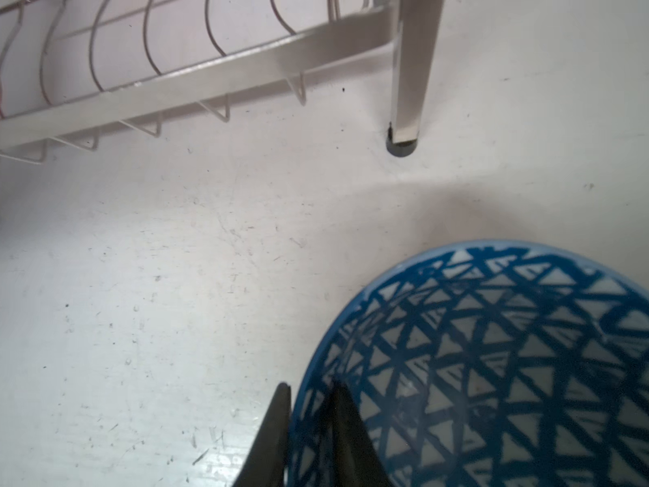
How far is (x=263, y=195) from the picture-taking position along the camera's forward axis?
0.512ft

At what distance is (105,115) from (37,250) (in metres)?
0.17

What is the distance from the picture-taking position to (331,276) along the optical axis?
0.469 feet

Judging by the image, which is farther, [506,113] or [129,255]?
[129,255]

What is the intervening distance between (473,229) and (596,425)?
3.06 inches

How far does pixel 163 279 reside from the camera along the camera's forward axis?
0.16 metres

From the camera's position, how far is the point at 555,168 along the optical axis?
132 mm

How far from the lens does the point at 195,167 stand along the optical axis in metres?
0.17

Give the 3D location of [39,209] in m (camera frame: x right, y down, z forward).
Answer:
(-0.207, -0.023, 0.188)

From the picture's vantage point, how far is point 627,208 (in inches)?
4.91

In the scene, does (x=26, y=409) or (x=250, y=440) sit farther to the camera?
(x=26, y=409)

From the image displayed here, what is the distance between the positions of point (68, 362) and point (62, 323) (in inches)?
0.95

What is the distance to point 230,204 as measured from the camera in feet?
0.52

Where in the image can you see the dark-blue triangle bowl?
(514,358)

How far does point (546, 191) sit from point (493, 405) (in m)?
0.09

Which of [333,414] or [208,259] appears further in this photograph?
[208,259]

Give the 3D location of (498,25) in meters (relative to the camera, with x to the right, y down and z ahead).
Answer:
(0.092, -0.108, 0.148)

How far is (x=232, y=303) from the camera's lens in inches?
5.92
